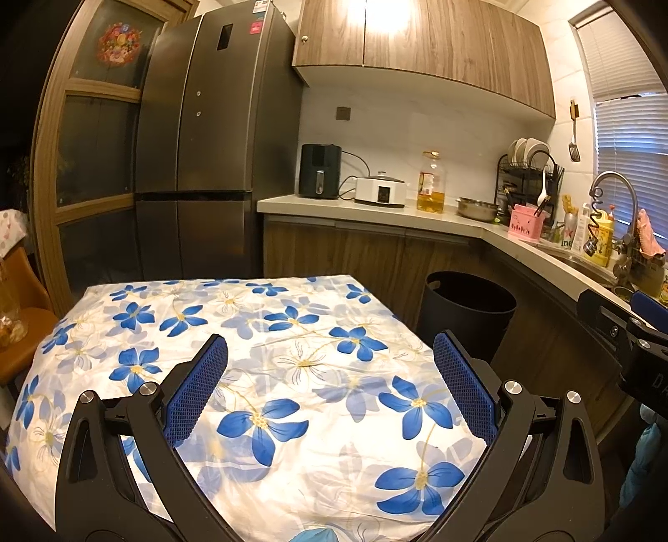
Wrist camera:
Of the fridge at 208,146 and the blue-flower cloth at 250,355, which is a longer way from the camera?
=> the fridge
Of the black round trash bin at 467,311 and the surface at 208,105, which is a longer way from the camera?
=> the surface at 208,105
Of the surface at 338,119 and the surface at 241,189, which is a longer way from the camera?
=> the surface at 338,119
Of the surface at 493,340 and the surface at 522,247, which is a longer way from the camera?
=> the surface at 522,247
Of the surface at 489,285 and the surface at 273,138, which is a longer way from the camera?
=> the surface at 273,138
Estimate how far the blue-flower cloth at 250,355 lies from the fridge at 208,146 in the physical scene. Answer in centimetres.
=> 90.1 centimetres
Measure how far the surface at 273,138 and the black round trash bin at 467,311 are from each other. Answer in centimetres.
=> 110.5 centimetres
I want to know how far the surface at 489,285 is from the surface at 493,340. Answer in centimetres.
=> 18.5 centimetres
